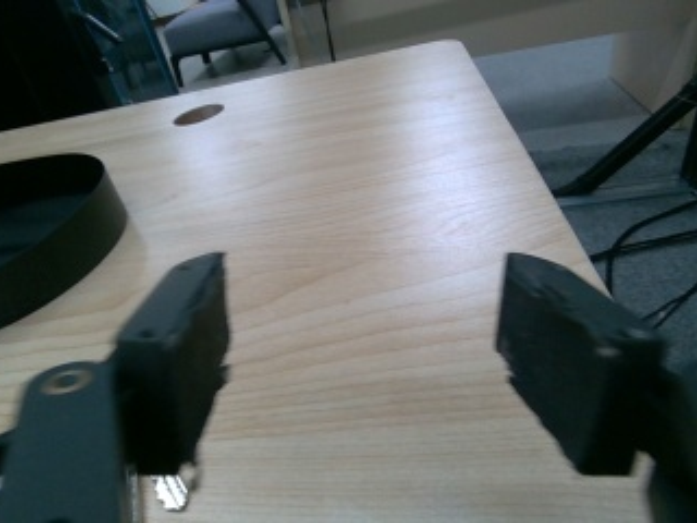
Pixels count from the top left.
Any idea how far pixel (639,441) is from pixel (541,142)?
(A) 1.58 m (B) 2.30 m (C) 3.34 m
-> A
Is pixel (541,142) less than 3.5 m from the camera?
(A) No (B) Yes
-> B
Which is nearer in depth, pixel (462,247) or pixel (580,55)?
(A) pixel (580,55) (B) pixel (462,247)
-> B
Seen from the camera, which is farther off, pixel (495,192) or pixel (321,53)?
(A) pixel (321,53) (B) pixel (495,192)
-> A
distance pixel (580,55) and pixel (321,53)
(A) 4.31 m (B) 0.65 m (C) 1.22 m (D) 2.30 m
-> C
